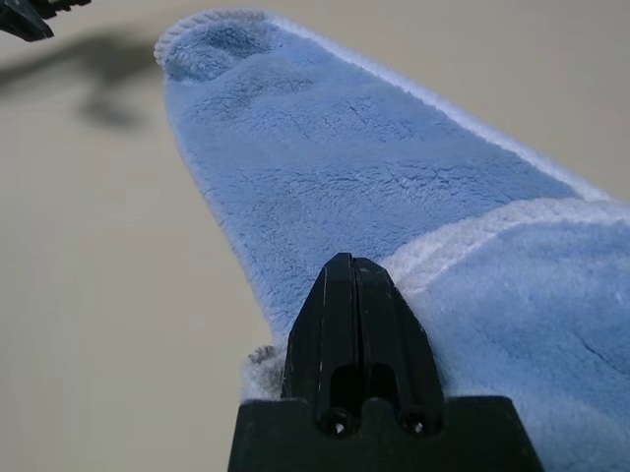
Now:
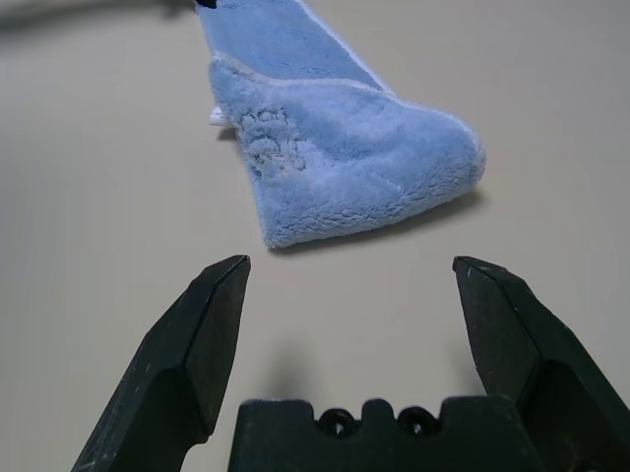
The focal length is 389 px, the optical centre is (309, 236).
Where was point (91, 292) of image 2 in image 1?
out of view
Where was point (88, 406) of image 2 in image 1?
out of view
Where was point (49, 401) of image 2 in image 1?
out of view
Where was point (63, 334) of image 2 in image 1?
out of view
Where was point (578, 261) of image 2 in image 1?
out of view
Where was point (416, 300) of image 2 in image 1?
out of view
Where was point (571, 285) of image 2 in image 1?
out of view
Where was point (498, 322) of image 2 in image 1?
on the gripper
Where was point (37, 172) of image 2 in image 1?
out of view
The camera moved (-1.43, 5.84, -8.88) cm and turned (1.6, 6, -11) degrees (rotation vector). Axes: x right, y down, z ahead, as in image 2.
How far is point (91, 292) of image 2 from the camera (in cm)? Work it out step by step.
In image 1: out of view, so can't triangulate
Depth ~ 17.8 cm
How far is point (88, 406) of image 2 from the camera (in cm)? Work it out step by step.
In image 1: out of view, so can't triangulate
Depth ~ 14.7 cm
